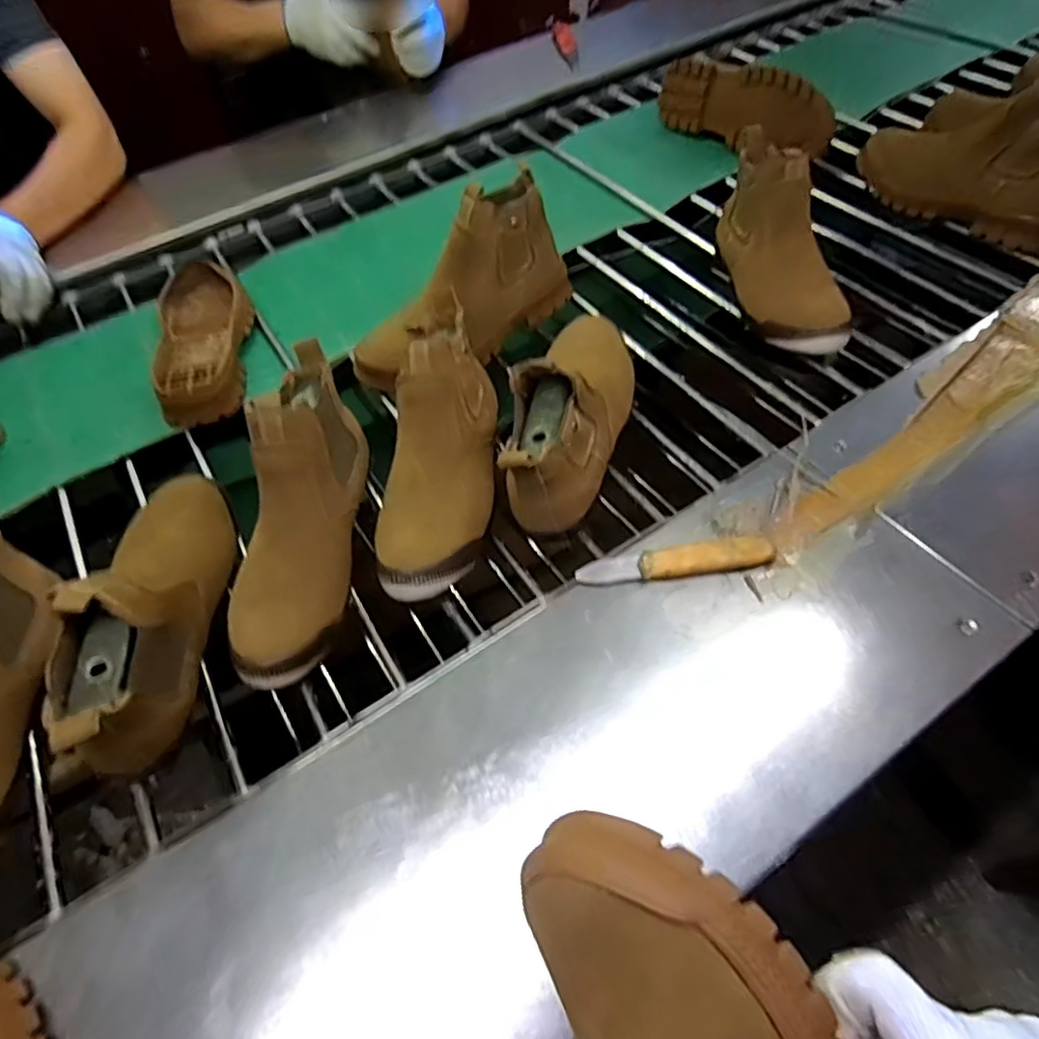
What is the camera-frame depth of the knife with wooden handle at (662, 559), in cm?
51.6
